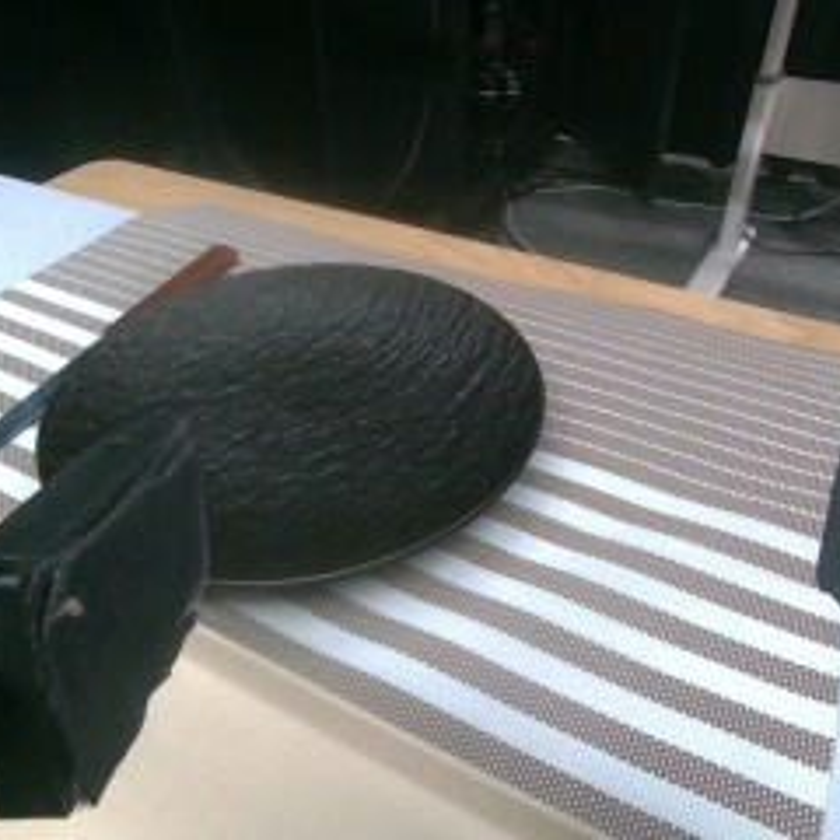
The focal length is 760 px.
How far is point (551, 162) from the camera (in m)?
2.100
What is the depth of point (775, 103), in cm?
148.9
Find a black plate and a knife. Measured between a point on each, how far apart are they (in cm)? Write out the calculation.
Black plate: at (309, 404), depth ≈ 33.7 cm
Knife: at (190, 278), depth ≈ 42.5 cm
Difference across the image ≈ 10.9 cm
Depth difference = 42.5 - 33.7 = 8.8 cm
Straight-line distance = √(difference across the image² + depth difference²) = √(10.9² + 8.8²) = 14.0 cm
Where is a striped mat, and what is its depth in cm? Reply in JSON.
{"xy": [673, 526], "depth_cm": 29.0}
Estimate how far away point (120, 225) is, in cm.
49.5
